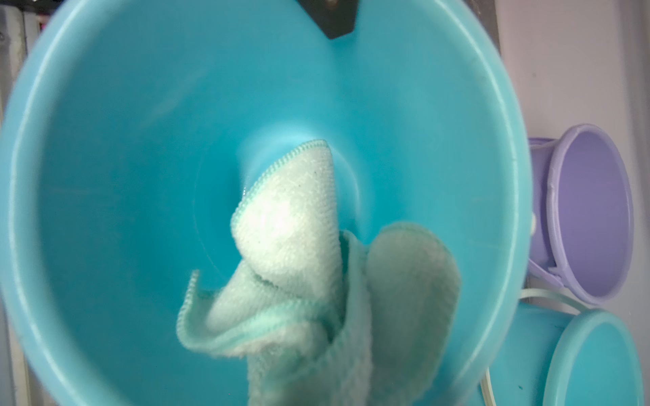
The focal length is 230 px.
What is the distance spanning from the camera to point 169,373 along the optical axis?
0.238 feet

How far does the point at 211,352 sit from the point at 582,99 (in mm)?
714

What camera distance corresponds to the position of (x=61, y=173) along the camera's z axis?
68 millimetres

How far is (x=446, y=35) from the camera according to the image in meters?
0.080

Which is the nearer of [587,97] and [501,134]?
[501,134]

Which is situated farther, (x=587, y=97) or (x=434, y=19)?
(x=587, y=97)

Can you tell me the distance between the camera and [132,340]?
7.3cm

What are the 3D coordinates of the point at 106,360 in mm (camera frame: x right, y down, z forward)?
(-64, 44, 66)

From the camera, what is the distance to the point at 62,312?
0.208ft

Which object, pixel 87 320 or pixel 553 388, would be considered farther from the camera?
pixel 553 388

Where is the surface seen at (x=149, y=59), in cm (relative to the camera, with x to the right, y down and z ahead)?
(-5.9, -4.4, 7.7)

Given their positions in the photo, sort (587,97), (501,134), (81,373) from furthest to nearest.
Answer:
(587,97), (501,134), (81,373)

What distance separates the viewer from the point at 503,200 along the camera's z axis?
0.274ft

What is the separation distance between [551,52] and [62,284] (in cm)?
74.7

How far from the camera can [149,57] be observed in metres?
0.076

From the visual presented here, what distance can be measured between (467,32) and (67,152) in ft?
0.441

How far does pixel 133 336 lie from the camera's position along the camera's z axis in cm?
7.4

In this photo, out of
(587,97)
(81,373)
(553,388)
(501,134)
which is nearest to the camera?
(81,373)

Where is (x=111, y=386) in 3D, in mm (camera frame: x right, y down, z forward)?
(-60, 49, 63)

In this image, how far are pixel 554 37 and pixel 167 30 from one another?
2.301 feet

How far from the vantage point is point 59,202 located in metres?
0.067

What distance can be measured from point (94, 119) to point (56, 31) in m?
0.023

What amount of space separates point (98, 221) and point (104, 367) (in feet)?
0.134
